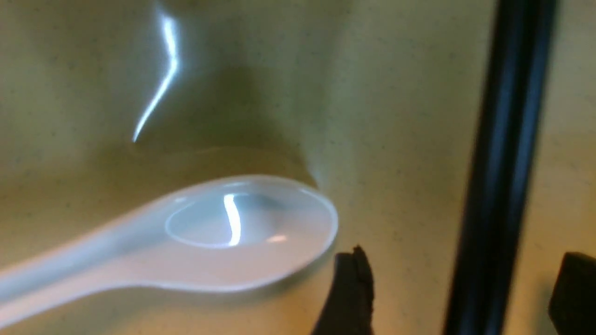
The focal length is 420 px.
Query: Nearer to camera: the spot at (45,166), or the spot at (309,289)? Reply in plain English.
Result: Closer: the spot at (45,166)
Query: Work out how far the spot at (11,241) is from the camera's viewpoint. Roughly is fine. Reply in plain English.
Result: Looks like 144mm.
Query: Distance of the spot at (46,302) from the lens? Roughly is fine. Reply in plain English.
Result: 145mm or so.
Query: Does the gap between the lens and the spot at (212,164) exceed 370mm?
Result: Nope
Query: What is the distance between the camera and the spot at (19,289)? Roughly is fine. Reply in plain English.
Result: Roughly 140mm.
